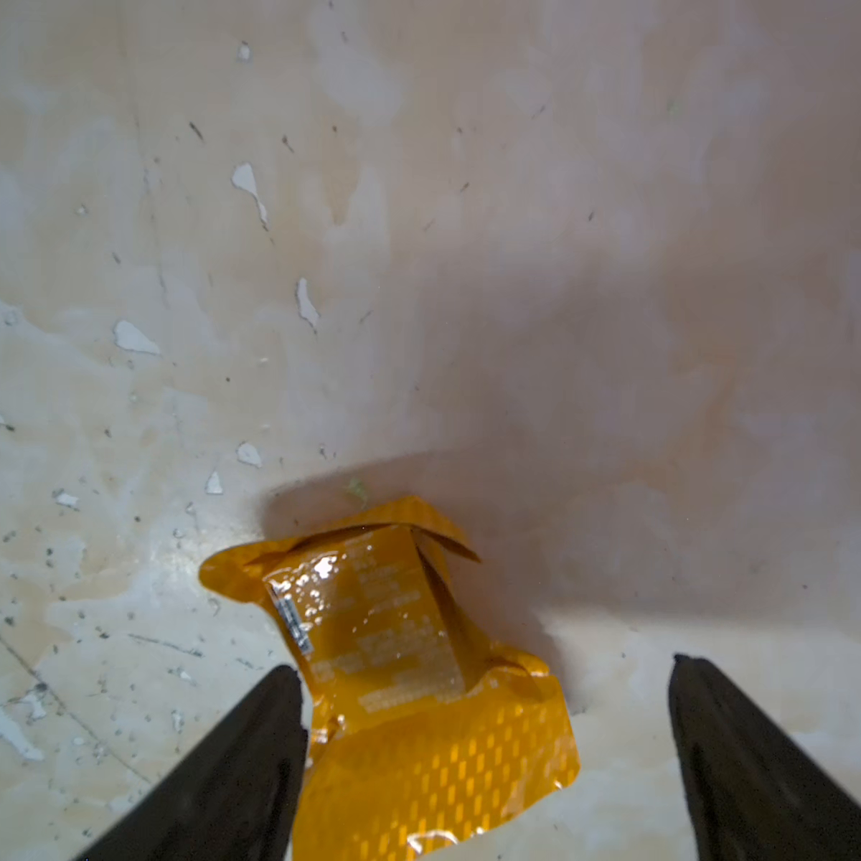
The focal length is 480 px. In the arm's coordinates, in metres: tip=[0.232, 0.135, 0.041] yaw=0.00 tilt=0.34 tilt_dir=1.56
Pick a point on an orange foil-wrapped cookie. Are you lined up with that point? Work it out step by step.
Orange foil-wrapped cookie: at (441, 730)
Going straight down, the gripper lands at: (491, 600)
Offset right in the image ≈ -0.012 m
Offset up in the image ≈ -0.023 m
Image right, in the arm's axes = (cos(yaw), sin(yaw)) = (cos(0.00), sin(0.00)) = (1.000, 0.000)
Image up, in the arm's axes = (-sin(yaw), cos(yaw)) = (0.000, 1.000)
Move = offset right * image right + offset up * image up = -0.012 * (1.000, 0.000) + (-0.023) * (0.000, 1.000) = (-0.012, -0.023) m
New position = tip + move = (0.232, 0.135) + (-0.012, -0.023) = (0.220, 0.112) m
Distance to move = sqrt((-0.012)^2 + (-0.023)^2) = 0.026 m
Lined up (within 0.02 m)? 0.026 >= 0.02, so no
